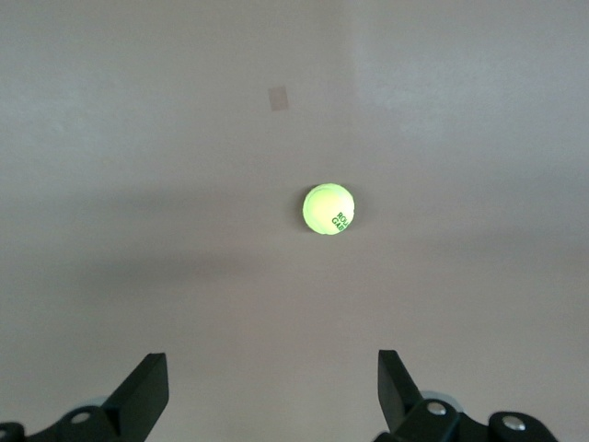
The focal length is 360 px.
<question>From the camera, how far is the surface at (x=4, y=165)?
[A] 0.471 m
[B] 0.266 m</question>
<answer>A</answer>
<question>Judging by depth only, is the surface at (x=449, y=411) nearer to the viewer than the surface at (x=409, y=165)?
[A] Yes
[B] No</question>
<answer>A</answer>
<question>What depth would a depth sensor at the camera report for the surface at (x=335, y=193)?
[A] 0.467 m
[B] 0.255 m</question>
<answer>A</answer>
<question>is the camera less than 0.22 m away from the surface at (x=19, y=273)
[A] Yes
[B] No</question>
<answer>B</answer>
